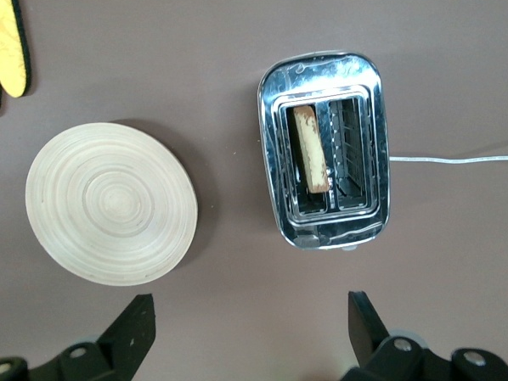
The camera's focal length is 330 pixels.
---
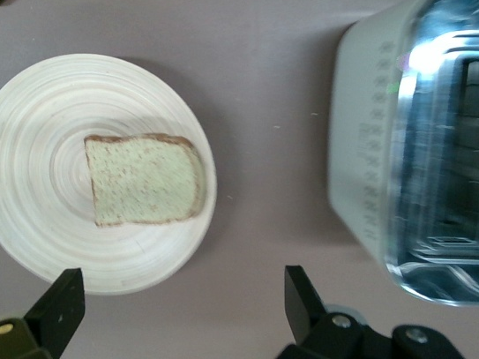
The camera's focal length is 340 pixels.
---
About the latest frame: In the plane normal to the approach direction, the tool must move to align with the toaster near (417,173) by 16.8 cm to the right and 3.1 cm up.
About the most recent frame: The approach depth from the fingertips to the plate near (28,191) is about 28.5 cm.
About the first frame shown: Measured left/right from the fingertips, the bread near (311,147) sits 5.5 cm to the right.
